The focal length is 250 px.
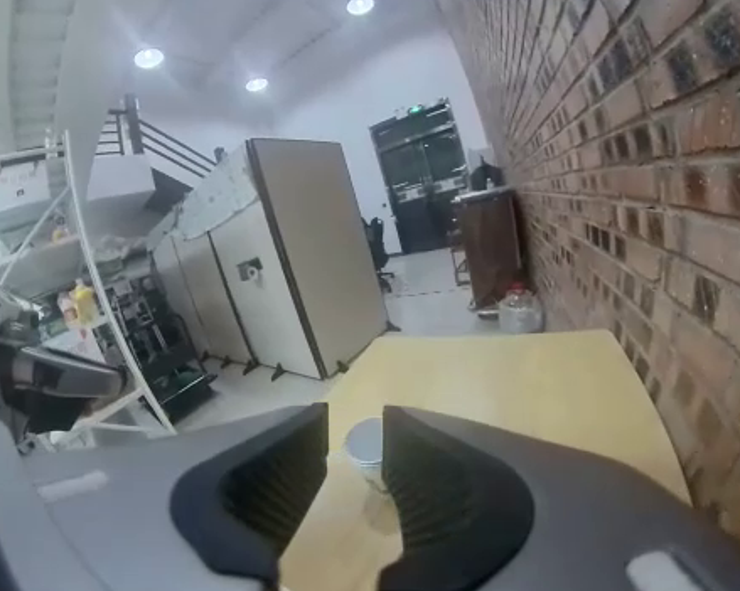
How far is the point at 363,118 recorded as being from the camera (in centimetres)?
496.6

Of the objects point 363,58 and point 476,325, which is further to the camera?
point 363,58

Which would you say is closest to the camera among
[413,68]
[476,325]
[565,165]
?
[565,165]

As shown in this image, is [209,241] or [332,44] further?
[332,44]

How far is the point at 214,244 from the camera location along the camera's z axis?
6.459 feet

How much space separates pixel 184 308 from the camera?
9.388 ft

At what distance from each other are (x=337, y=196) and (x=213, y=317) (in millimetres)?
1873

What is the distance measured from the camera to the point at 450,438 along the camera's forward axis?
0.078 meters

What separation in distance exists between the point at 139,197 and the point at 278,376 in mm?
3397

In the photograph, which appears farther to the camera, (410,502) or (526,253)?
(526,253)

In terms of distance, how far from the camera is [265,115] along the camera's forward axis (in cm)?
501.6

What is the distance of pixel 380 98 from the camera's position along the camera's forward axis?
4704 mm

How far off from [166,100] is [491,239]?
598.0 centimetres

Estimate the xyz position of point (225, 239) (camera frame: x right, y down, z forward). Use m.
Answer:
(-1.184, -0.448, 1.853)

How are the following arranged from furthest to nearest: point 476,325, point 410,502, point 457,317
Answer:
point 457,317 → point 476,325 → point 410,502

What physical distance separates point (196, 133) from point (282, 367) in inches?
191.05

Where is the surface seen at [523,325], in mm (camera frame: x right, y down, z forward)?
(917, 188, 1405)

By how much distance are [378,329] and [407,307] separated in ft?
2.292

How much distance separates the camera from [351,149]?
529.6 cm

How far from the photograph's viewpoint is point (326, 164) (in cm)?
186.7

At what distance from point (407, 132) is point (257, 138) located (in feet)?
15.198

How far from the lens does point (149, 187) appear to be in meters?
2.747

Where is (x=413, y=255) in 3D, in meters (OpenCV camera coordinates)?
(1.004, -0.918, 5.693)
